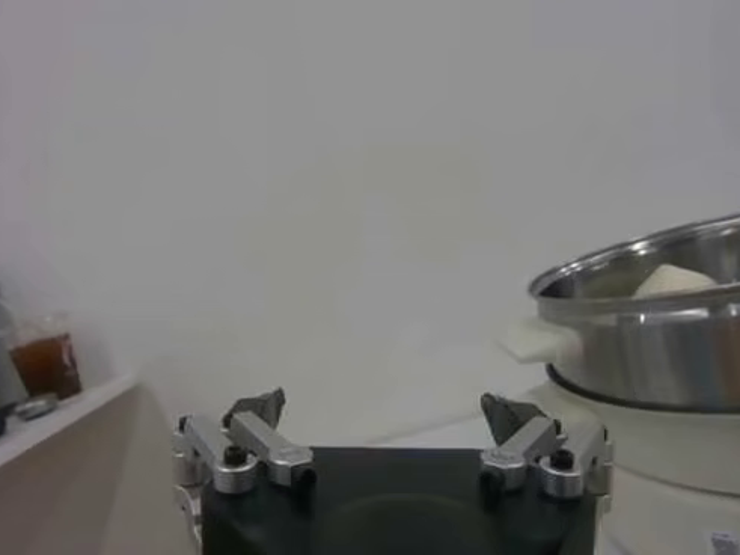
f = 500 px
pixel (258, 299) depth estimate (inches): 29.5
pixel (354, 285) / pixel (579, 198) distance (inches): 13.6
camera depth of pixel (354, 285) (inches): 29.2
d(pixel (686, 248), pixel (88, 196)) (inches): 31.0
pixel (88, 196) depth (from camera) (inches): 29.2
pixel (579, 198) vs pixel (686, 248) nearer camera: pixel (686, 248)
